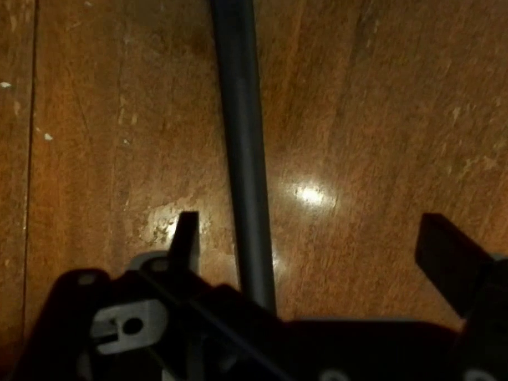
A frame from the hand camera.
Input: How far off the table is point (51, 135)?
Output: 0 mm
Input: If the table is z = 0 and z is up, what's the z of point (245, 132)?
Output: 27 mm
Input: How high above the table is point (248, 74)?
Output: 25 mm
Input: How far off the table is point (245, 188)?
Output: 23 mm
